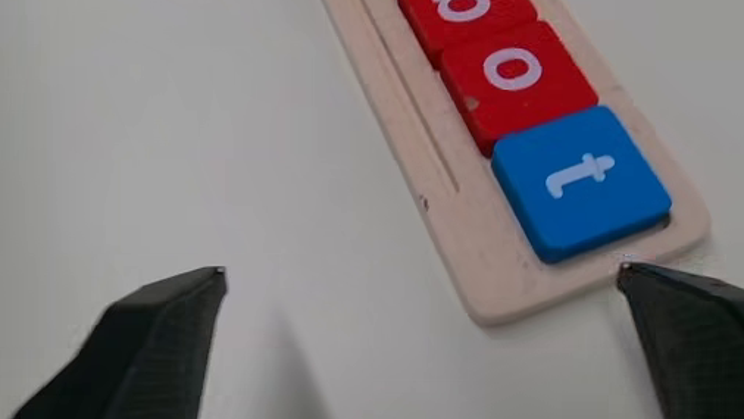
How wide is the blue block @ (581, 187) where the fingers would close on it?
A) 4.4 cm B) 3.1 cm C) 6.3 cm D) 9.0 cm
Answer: B
